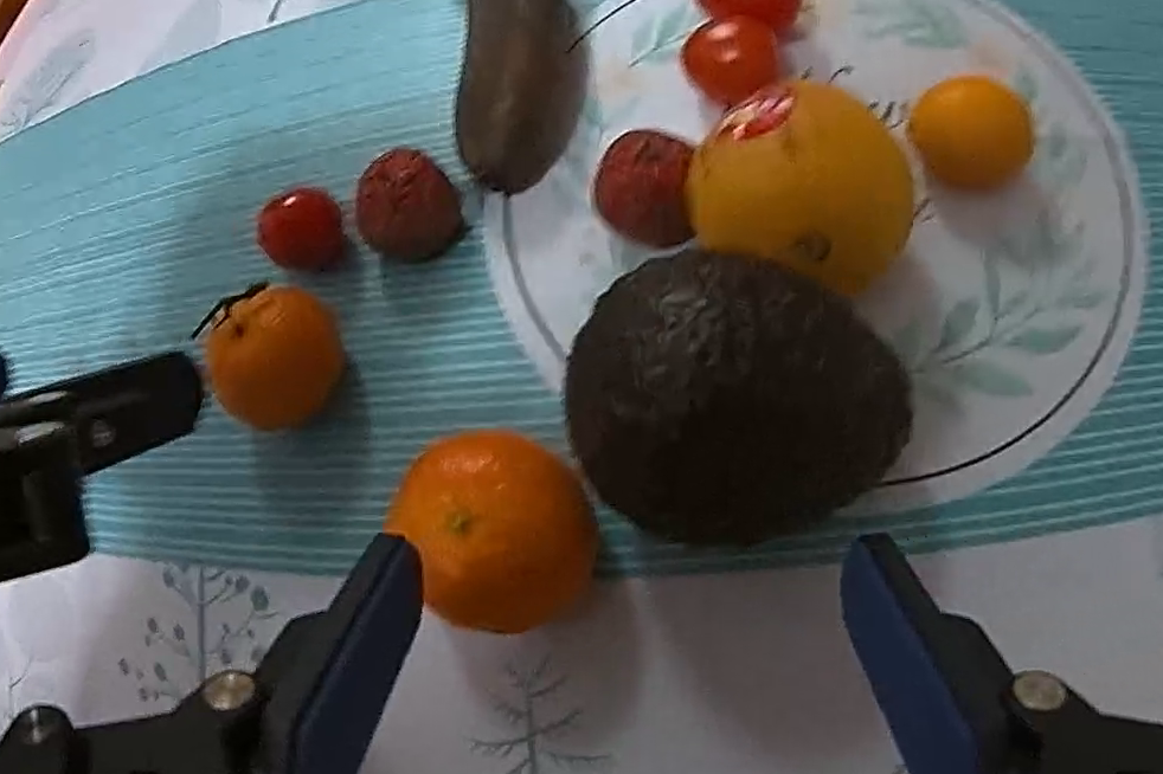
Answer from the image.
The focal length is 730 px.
> Suppose the camera were aimed squarely at the avocado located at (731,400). Which way, left or right, should it pan to center the large orange located at (500,523)? Return JSON.
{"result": "left"}
> If someone viewed this photo upside down, would the large orange located at (500,523) look higher than the avocado to them? Return JSON.
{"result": "yes"}
> Sliding the avocado away from the large orange located at (500,523)? Push it right or left, as the camera sees it? Return JSON.
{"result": "right"}
